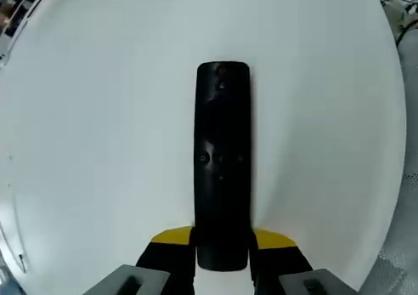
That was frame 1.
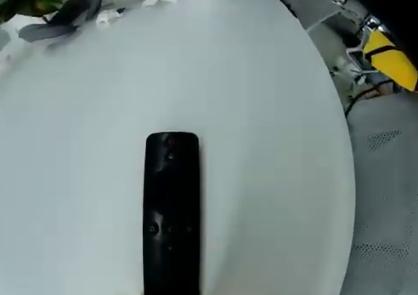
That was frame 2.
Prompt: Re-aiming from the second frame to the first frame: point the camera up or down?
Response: down

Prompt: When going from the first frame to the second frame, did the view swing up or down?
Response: up

